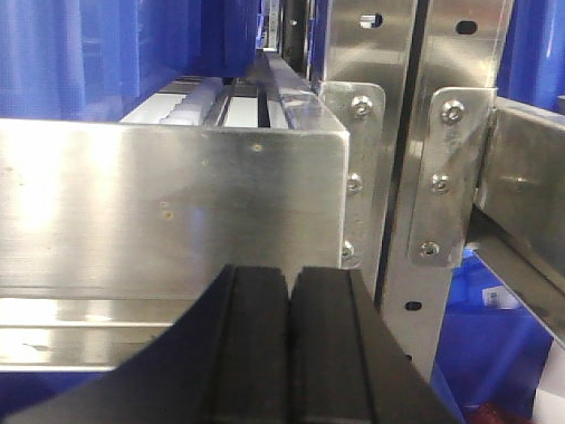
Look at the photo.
What distance separates the point at (67, 73) from the camera in cm? Format: JSON
=> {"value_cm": 22.4}
What distance separates the point at (111, 318) from the camera in cm? Format: JSON
=> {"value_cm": 21.9}
What distance separates the point at (269, 349) from the camera in cm? Format: JSON
=> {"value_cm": 8.4}
